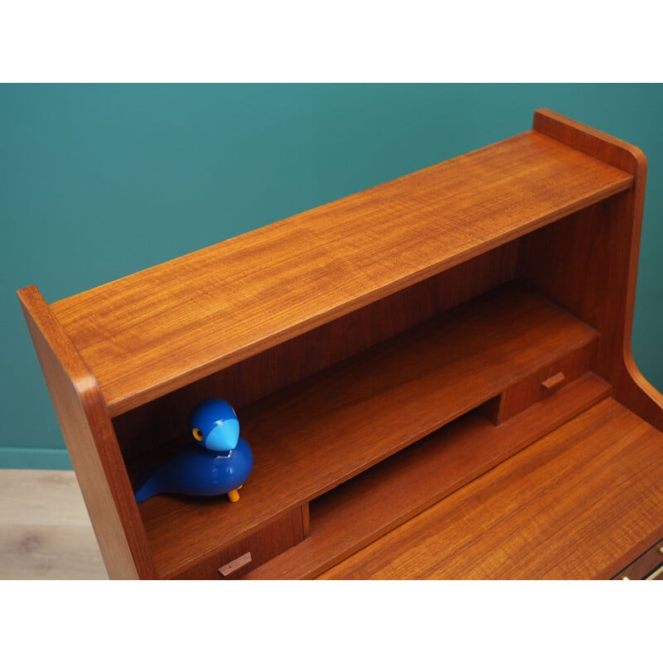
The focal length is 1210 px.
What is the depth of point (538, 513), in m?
1.683
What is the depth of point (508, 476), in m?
1.742
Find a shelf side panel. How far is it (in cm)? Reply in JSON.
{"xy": [90, 443], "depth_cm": 134.4}
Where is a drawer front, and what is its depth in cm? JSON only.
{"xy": [252, 549], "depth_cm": 156.7}
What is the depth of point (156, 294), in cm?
147.2
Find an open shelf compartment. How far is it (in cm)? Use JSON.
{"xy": [361, 387], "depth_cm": 172.9}
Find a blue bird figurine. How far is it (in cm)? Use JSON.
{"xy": [205, 457], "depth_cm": 152.2}
